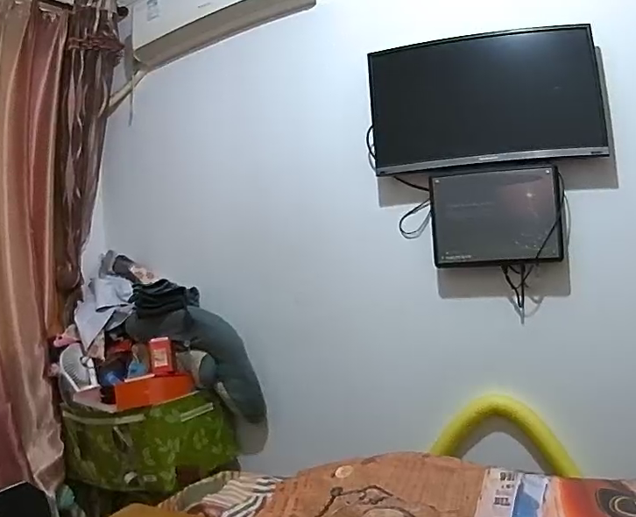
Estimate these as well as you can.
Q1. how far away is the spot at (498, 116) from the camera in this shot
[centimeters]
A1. Depth: 155.7 cm.

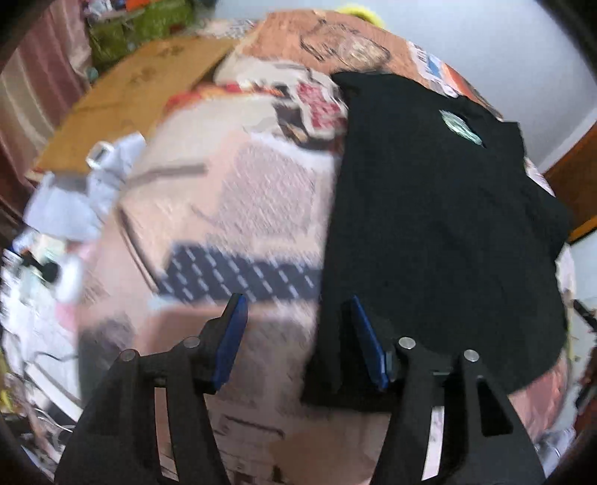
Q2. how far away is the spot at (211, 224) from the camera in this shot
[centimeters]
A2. Depth: 16.2 cm.

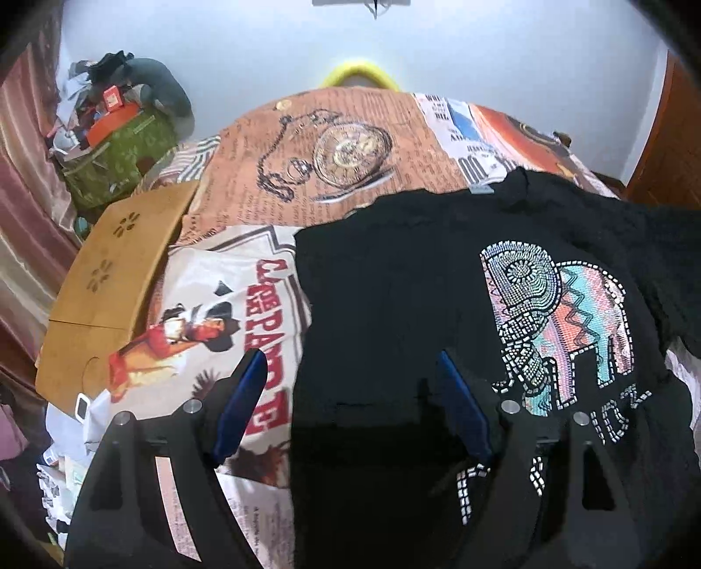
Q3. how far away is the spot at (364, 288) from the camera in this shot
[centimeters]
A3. Depth: 19.4 cm.

